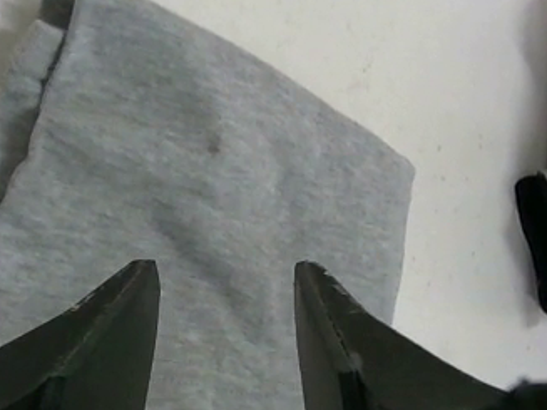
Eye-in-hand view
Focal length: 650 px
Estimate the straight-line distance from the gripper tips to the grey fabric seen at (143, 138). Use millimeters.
It measures 64 mm.
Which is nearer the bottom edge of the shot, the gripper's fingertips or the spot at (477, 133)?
The gripper's fingertips are nearer the bottom of the shot than the spot at (477, 133).
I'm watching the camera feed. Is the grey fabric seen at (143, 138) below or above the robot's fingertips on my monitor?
In the photo, the grey fabric seen at (143, 138) is above the robot's fingertips.
